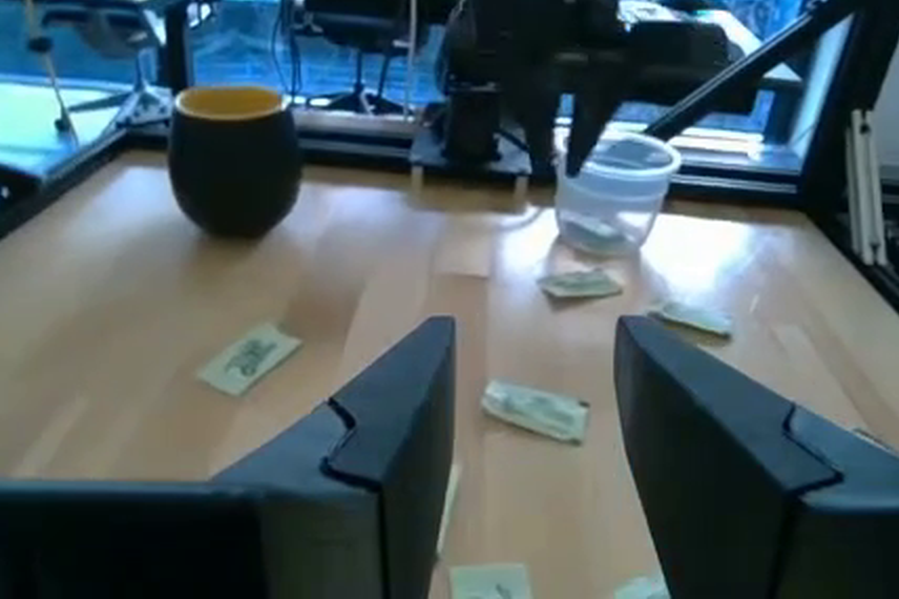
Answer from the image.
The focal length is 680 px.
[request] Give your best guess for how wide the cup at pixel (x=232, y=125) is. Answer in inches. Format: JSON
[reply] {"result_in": 3.9}
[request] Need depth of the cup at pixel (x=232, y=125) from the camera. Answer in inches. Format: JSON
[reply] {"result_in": 20.0}
